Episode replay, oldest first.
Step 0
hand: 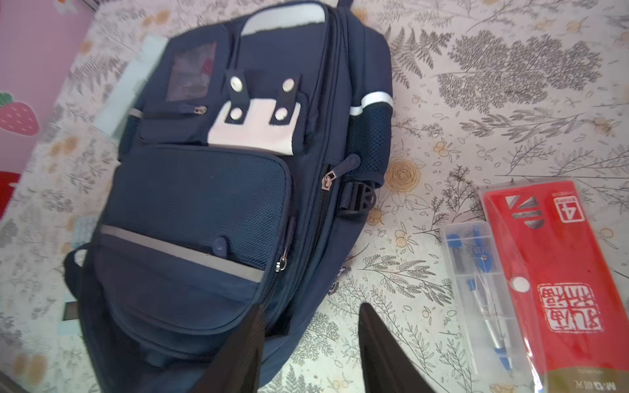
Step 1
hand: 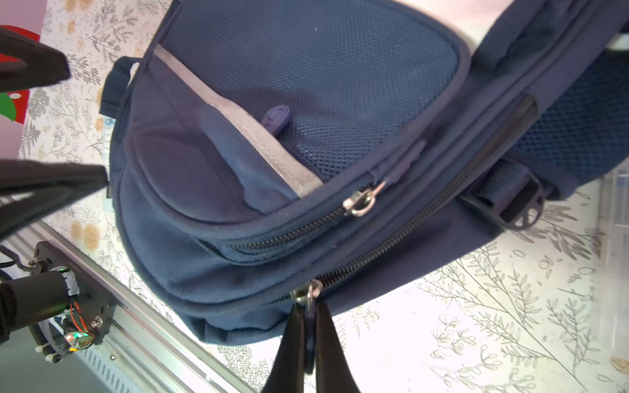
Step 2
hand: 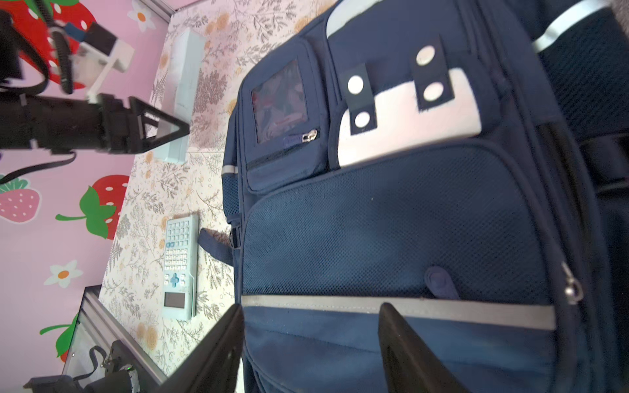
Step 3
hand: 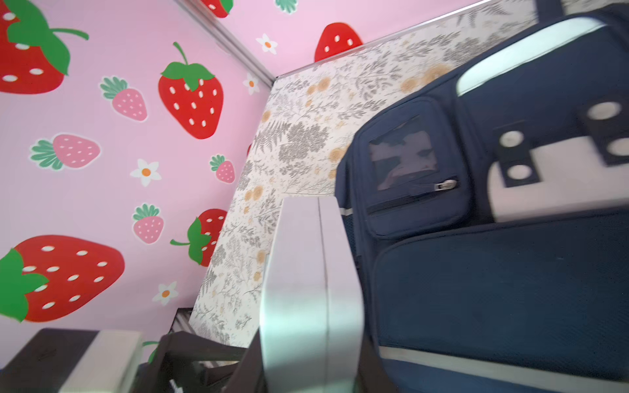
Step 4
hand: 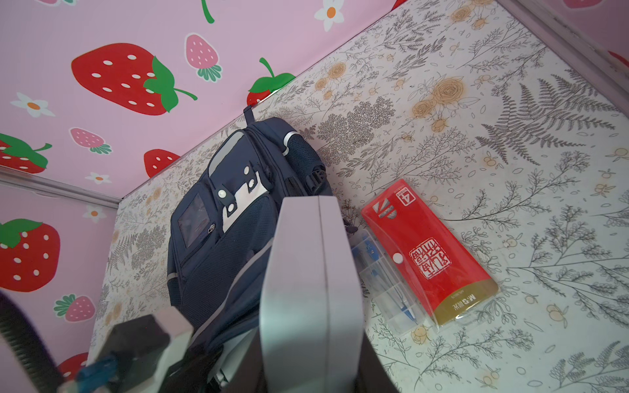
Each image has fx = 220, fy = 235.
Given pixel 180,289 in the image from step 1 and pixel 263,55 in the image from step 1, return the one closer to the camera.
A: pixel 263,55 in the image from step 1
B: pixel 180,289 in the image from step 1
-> B
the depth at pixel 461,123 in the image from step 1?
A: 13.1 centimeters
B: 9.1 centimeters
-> B
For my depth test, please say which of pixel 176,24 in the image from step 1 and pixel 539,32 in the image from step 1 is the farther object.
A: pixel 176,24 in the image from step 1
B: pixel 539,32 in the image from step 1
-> A
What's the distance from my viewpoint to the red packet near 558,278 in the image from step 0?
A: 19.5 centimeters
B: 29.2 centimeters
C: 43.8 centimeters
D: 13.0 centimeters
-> A
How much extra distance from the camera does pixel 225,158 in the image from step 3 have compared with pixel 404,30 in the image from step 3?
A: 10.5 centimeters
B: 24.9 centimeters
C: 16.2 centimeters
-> B
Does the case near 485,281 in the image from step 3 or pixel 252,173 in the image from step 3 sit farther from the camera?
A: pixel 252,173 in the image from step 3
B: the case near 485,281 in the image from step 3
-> A
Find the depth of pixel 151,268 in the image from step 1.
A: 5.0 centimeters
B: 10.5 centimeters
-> B
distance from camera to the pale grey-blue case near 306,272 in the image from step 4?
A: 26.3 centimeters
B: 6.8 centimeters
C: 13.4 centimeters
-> B
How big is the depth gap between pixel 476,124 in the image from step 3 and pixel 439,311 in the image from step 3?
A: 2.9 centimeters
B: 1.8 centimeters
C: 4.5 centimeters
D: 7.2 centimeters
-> C
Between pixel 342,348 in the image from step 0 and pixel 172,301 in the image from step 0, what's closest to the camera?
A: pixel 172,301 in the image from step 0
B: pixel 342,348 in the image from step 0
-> A
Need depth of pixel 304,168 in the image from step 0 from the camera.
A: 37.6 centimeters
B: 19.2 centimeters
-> B
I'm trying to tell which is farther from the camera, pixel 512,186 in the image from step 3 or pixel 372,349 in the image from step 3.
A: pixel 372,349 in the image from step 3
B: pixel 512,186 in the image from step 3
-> B
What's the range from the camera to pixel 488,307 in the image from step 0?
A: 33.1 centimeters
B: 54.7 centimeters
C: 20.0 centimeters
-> C
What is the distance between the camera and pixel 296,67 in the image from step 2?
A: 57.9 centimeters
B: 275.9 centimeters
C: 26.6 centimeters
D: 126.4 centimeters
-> C
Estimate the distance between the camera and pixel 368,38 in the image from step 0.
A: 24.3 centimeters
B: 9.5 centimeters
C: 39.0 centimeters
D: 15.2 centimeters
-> A
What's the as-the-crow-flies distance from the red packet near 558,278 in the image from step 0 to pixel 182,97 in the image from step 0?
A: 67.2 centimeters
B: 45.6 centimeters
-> B
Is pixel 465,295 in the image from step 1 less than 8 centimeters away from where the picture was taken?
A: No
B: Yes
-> A
